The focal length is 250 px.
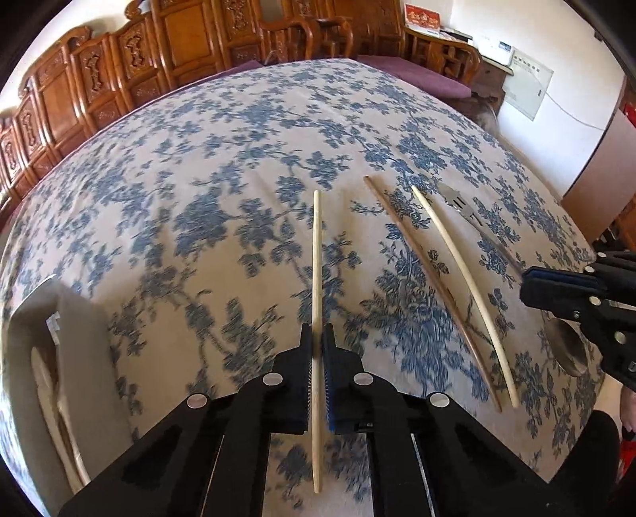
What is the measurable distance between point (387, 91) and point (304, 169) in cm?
28.4

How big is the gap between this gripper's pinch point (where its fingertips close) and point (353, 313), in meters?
0.027

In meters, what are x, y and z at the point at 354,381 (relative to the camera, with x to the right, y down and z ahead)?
(0.013, 0.038, 0.077)

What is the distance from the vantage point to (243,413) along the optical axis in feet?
0.202

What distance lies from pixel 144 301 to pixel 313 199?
0.151 m

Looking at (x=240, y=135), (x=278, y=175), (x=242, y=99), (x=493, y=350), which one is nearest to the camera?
(x=493, y=350)

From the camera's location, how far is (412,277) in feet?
0.509

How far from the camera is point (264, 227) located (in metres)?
0.175

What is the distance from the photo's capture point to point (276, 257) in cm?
16.2

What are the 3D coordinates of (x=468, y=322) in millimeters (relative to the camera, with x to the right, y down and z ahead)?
(101, 35, 139)

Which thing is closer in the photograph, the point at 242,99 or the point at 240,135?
the point at 240,135

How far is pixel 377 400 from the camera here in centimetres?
6.8

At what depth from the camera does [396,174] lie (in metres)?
0.206

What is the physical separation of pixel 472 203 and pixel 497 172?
98 mm

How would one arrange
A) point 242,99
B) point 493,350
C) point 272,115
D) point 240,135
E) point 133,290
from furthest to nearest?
point 242,99 > point 272,115 > point 240,135 > point 133,290 > point 493,350

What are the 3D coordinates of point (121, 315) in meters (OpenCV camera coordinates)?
(-0.148, 0.034, 0.138)

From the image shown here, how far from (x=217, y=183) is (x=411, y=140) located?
216mm

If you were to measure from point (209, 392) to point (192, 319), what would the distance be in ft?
0.157

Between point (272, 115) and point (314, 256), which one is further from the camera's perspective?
point (272, 115)

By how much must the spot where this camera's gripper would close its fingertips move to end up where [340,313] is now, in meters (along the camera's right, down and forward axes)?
(0.014, -0.009, 0.013)

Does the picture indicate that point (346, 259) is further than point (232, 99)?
No

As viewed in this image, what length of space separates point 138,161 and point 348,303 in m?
0.317

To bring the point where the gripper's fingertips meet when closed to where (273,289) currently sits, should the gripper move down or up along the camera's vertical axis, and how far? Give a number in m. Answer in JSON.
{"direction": "up", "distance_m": 0.023}

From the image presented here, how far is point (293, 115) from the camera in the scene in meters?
0.264

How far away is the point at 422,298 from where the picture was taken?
148 mm

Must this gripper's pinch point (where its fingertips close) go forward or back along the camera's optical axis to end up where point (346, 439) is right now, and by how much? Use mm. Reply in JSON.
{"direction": "back", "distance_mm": 23}

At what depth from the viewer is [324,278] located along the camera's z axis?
155 millimetres
